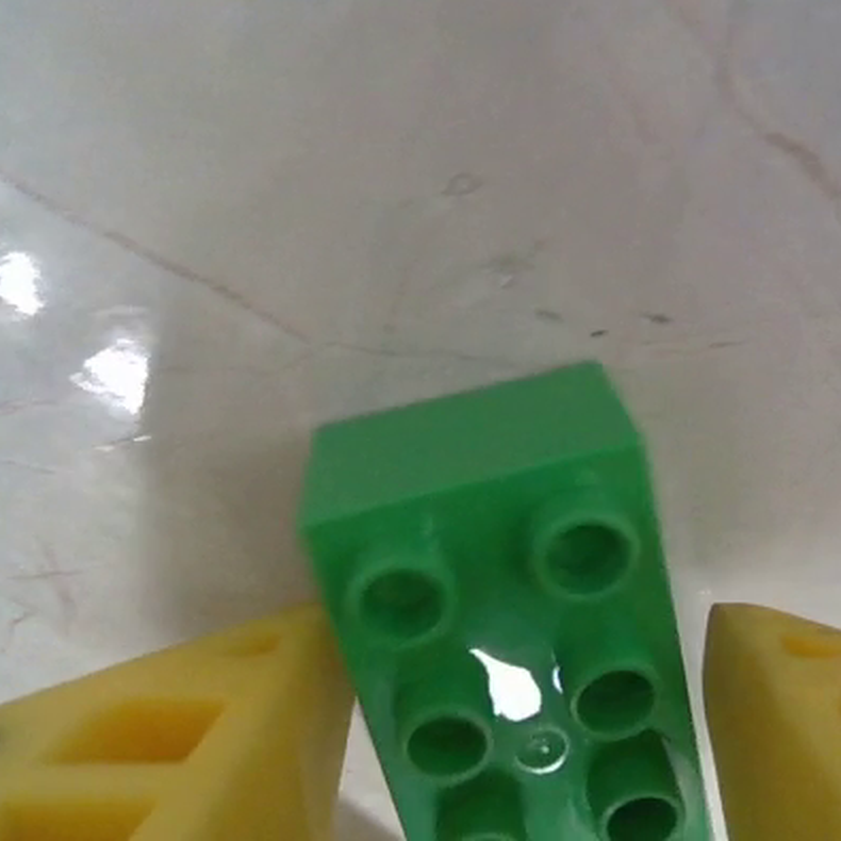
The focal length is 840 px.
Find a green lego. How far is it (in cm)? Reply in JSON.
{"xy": [480, 522], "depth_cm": 7.6}
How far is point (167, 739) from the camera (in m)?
0.070
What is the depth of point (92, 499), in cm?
8.8
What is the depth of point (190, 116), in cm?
7.7
